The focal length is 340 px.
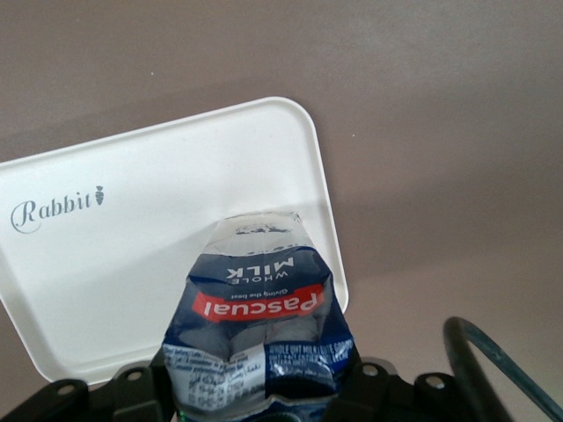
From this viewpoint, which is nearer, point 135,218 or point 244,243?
point 244,243

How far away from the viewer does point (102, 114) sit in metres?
0.275

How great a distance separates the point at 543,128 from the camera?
299 mm

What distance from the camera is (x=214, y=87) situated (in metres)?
0.275

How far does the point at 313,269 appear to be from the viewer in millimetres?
159

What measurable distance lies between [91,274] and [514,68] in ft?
1.340

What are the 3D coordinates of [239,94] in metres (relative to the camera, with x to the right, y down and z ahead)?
(-0.036, -0.096, 0.277)

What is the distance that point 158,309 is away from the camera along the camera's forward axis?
1.038ft

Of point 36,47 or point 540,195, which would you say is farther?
point 540,195

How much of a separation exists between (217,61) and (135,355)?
11.06 inches

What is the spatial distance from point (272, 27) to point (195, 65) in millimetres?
67

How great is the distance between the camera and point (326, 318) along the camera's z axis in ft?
0.407

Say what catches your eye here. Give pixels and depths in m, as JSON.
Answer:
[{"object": "tray", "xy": [132, 255], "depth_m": 0.302}, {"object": "carton", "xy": [255, 309], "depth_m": 0.133}]

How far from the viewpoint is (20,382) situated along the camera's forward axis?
33.1cm

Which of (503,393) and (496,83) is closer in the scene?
(496,83)

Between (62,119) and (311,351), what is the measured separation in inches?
10.96

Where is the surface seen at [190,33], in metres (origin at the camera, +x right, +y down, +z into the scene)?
(-0.073, -0.140, 0.264)

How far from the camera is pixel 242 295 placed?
0.465ft
